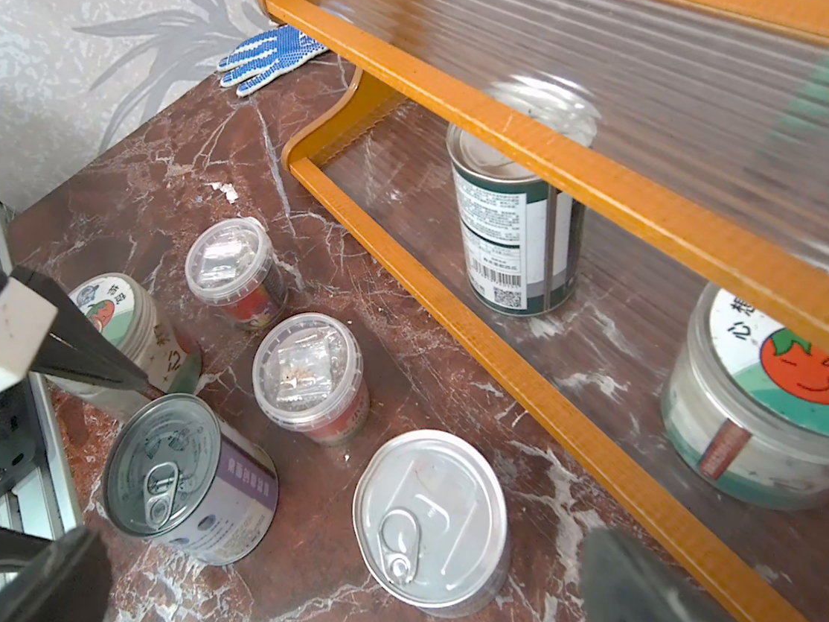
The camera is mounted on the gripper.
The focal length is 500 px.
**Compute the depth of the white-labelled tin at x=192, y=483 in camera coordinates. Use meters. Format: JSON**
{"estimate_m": 0.275}

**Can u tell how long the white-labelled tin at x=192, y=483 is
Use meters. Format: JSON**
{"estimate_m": 0.106}

